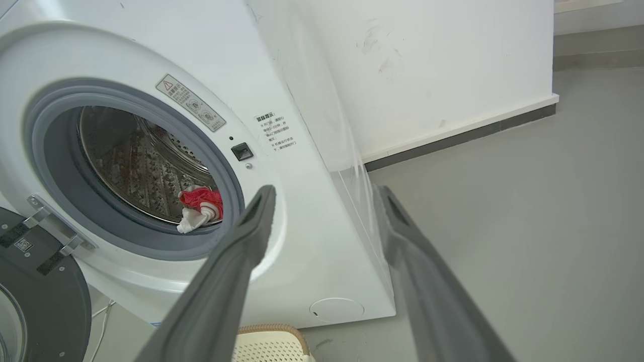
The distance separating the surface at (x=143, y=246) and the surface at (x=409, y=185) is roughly 77 centimetres.
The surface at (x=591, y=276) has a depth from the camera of 44 centimetres.
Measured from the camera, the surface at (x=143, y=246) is 46 centimetres away.
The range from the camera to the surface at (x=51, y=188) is 39 centimetres.
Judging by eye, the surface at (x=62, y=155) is 39 centimetres from the camera.
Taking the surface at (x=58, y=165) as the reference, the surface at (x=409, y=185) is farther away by 47 centimetres.
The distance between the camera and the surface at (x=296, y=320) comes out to 55 centimetres.
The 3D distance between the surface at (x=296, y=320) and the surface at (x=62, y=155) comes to 54 centimetres.
